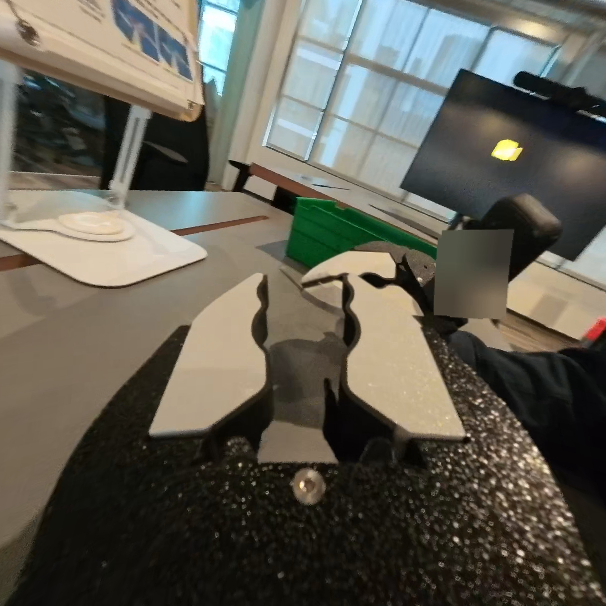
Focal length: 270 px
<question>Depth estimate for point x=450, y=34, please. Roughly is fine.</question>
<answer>The depth is 122 in.</answer>
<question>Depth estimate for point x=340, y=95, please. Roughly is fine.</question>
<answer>The depth is 145 in.</answer>
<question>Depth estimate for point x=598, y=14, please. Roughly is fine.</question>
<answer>The depth is 94 in.</answer>
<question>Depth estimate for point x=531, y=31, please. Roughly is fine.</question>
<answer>The depth is 110 in.</answer>
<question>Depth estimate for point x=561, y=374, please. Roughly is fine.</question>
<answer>The depth is 12 in.</answer>
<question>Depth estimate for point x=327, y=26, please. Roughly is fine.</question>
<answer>The depth is 135 in.</answer>
